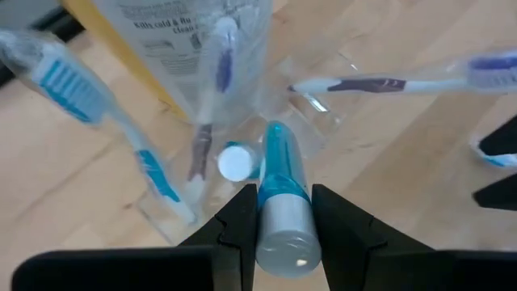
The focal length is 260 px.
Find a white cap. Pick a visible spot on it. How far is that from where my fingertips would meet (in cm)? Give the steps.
Where the fingertips would meet: at (284, 193), depth ≈ 11.0 cm
White cap: at (236, 158), depth ≈ 16.2 cm
Forward = object depth - fingertip depth = 16.2 - 11.0 = 5.2 cm
Right of the fingertips ≈ -2.5 cm
Down from the fingertips ≈ -1.2 cm
Distance = √(forward² + right² + down²) = √(5.2² + (-2.5)² + (-1.2)²) = 5.9 cm
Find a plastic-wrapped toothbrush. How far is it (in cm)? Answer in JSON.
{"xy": [52, 59], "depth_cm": 7.2}
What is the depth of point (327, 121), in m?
0.268
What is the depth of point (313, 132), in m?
0.265
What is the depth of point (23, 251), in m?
0.235
